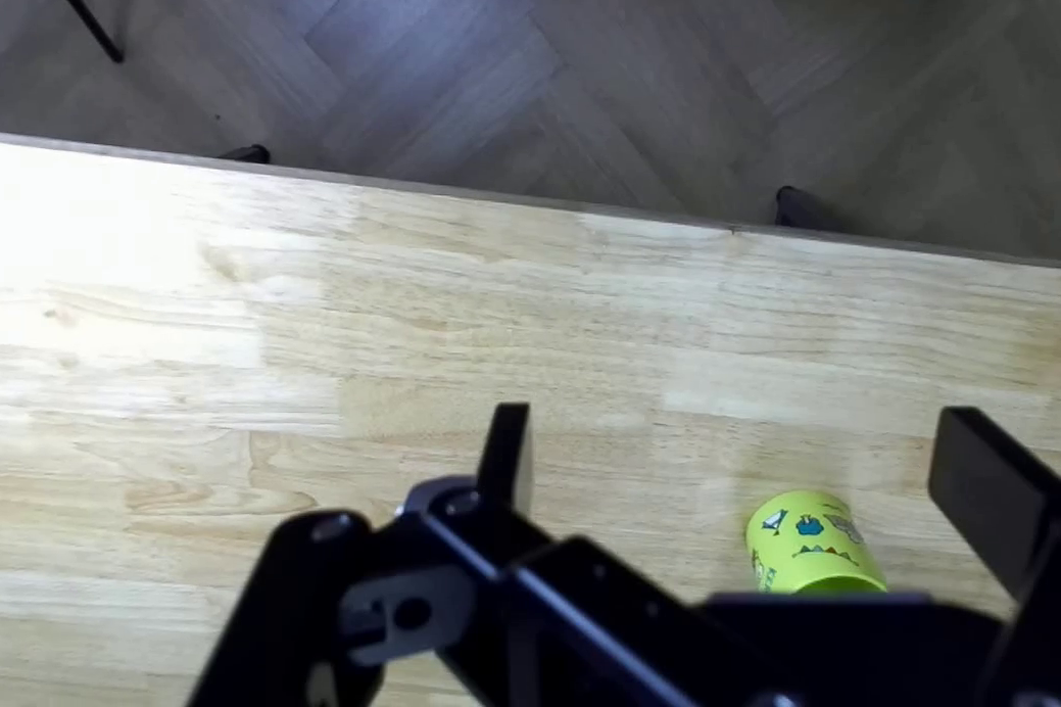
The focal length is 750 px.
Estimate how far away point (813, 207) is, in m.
1.371
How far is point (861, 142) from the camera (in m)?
1.395
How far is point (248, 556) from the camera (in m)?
0.594
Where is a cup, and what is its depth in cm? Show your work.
Location: (808, 550)
Endpoints: (746, 541), (863, 541)
Span in pixels = 863 - 746 = 117 px
True span ~ 8.5 cm
Distance = focal length * true span / span in pixels = 750 * 8.5 / 117 = 54.5 cm
